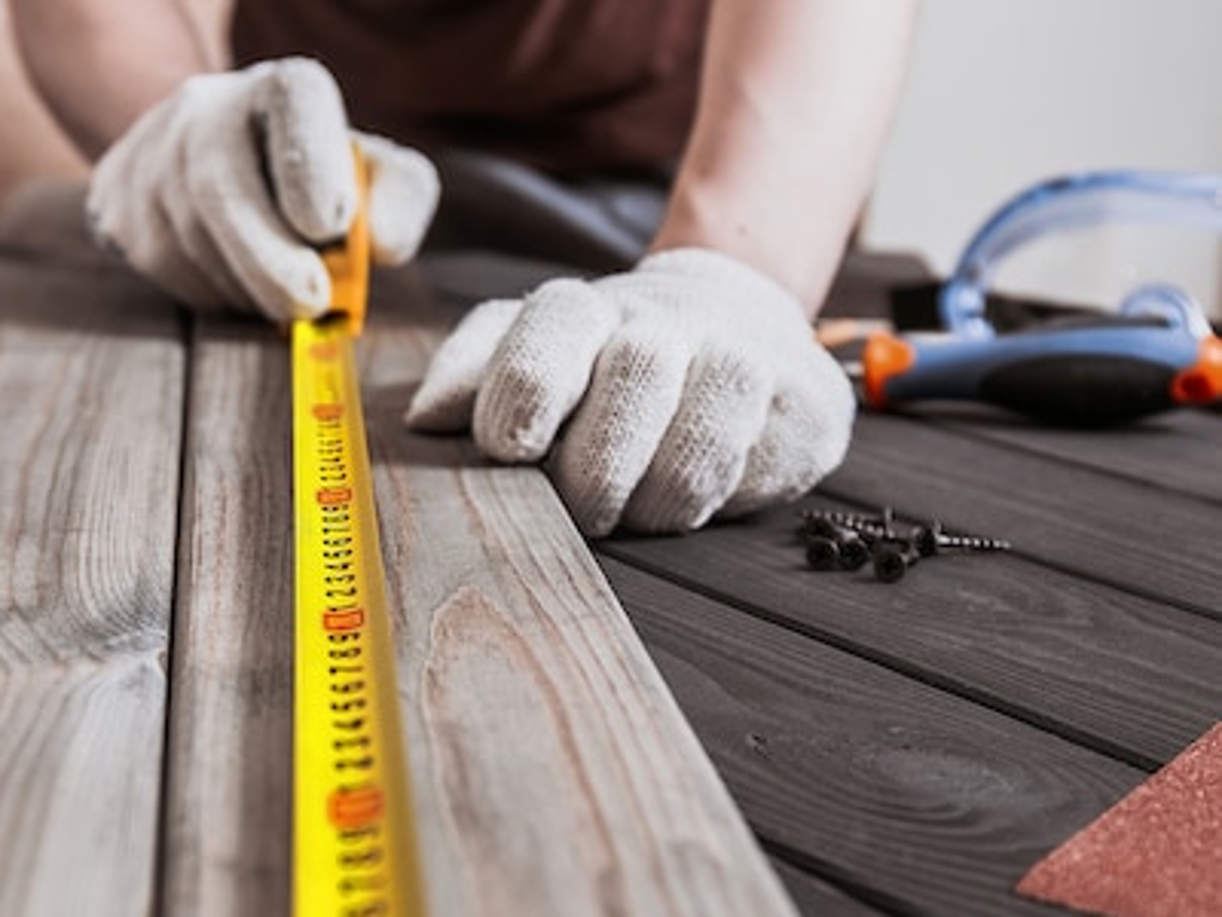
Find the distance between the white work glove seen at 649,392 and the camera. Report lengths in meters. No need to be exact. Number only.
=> 0.87
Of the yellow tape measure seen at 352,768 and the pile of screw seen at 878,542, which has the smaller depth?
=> yellow tape measure
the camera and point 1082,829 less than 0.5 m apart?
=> No
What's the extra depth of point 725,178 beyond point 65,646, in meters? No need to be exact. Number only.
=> 0.31
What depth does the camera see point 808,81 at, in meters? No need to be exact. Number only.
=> 1.09
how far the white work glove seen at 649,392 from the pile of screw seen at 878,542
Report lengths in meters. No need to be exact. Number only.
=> 0.09
